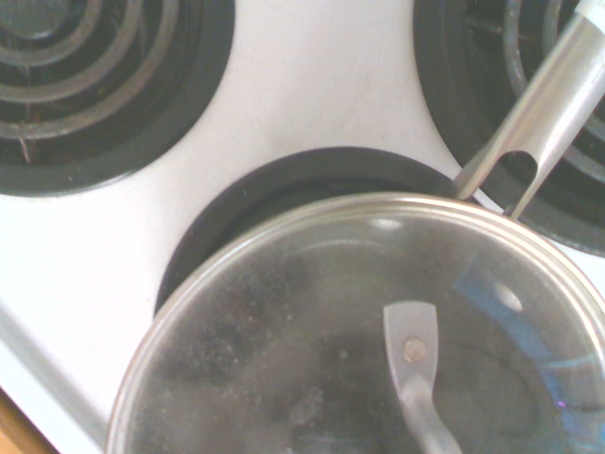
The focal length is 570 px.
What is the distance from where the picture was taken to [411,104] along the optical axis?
29.3cm

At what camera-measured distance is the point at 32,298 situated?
27.2 centimetres

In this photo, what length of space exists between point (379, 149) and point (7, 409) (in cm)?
21.5

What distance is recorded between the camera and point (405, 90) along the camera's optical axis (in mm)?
294

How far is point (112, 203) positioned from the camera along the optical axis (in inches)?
10.96

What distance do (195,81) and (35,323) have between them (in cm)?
13.8

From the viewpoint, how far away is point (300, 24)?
0.959 feet

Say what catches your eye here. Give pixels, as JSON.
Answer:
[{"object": "lid", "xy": [312, 331]}, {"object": "pot", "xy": [326, 284]}]

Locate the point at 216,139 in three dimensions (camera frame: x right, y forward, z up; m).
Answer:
(-0.043, 0.285, 0.041)

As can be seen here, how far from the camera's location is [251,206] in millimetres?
273

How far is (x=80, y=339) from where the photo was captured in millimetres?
273

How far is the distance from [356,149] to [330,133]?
18 mm

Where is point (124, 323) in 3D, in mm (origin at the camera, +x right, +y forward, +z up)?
(-86, 275, -48)

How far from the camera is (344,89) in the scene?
29.2 cm

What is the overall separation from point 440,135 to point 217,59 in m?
0.117
